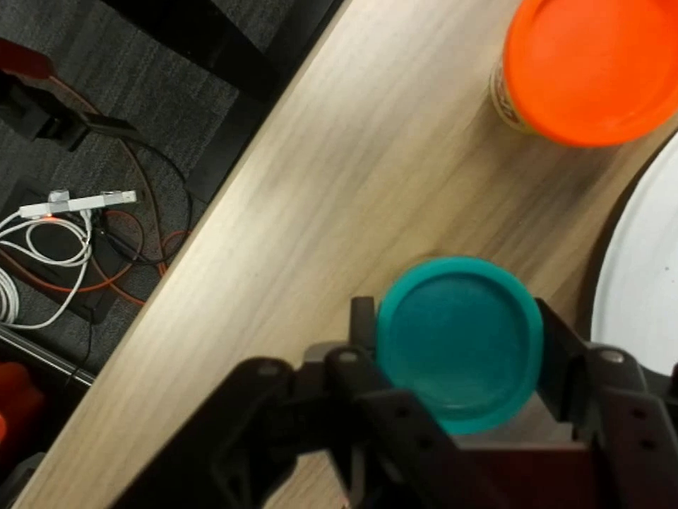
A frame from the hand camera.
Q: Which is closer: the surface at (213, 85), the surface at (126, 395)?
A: surface at (126, 395)
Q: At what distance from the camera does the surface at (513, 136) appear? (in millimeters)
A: 193
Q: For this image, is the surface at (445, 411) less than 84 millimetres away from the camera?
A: no
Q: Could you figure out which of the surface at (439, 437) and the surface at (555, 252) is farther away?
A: surface at (555, 252)
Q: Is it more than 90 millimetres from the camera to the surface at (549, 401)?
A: yes
